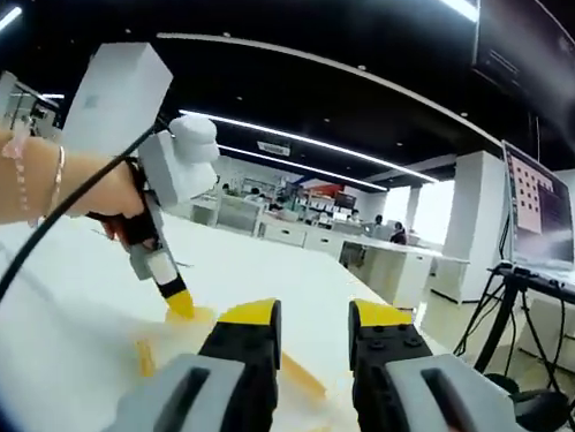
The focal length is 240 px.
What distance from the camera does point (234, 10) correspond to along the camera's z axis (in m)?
1.818

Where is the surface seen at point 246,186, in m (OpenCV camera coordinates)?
(-0.867, -0.612, 4.986)

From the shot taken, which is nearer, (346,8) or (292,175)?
(346,8)

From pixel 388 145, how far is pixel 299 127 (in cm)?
182.0

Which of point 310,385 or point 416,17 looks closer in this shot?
point 310,385

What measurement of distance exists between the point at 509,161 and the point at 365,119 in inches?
144.18

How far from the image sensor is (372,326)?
0.272ft

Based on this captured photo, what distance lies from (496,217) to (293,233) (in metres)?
3.441

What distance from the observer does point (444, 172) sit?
4.398 meters

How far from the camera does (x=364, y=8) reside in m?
1.491

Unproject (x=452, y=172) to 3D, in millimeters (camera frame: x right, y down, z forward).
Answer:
(3458, -879, 4216)

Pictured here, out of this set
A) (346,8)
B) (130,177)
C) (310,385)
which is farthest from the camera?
(346,8)

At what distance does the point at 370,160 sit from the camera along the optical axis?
4784mm

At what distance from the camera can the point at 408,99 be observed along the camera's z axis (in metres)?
2.672

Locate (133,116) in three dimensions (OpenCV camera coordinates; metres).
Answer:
(-2.174, -1.287, 2.647)

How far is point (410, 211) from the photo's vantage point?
4.922 metres

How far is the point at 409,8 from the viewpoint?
130.1cm

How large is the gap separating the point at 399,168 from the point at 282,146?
2499mm

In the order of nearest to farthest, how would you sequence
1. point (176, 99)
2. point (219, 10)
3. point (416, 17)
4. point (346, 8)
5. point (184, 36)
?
point (416, 17) → point (346, 8) → point (219, 10) → point (184, 36) → point (176, 99)

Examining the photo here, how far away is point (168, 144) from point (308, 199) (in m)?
4.732

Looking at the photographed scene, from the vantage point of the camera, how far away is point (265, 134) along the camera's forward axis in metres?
4.905

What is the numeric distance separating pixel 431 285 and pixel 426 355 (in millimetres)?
4456

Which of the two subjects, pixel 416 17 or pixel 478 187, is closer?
pixel 416 17
